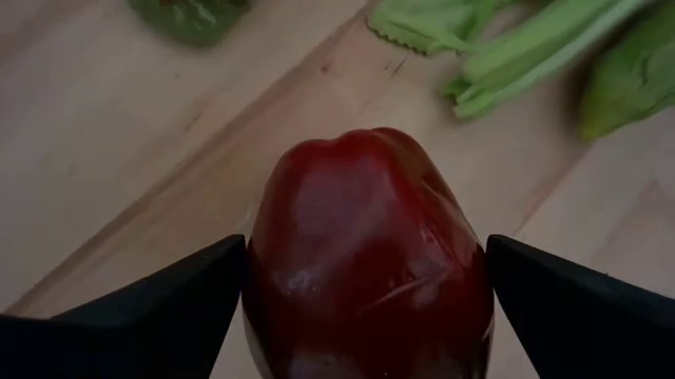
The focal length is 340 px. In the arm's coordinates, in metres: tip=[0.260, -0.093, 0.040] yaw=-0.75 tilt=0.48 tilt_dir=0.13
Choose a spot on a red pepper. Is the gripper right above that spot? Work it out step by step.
Red pepper: pixel (369, 293)
Spot straight below the gripper: (371, 252)
Gap right in the image ≈ -0.013 m
Gap up in the image ≈ -0.005 m
Image right, in the arm's axes = (cos(yaw), sin(yaw)) = (cos(-0.75), sin(-0.75)) = (0.732, -0.682)
Image up, in the arm's axes = (-sin(yaw), cos(yaw)) = (0.682, 0.732)
Move = gap right × image right + gap up × image up = -0.013 × (0.732, -0.682) + (-0.005) × (0.682, 0.732) = (-0.013, 0.005) m
New position = tip + move = (0.260, -0.093) + (-0.013, 0.005) = (0.247, -0.088) m
Distance to move = √((-0.013)² + 0.005²) = 0.014 m
Lined up (within 0.02 m)? 0.014 < 0.02, so yes
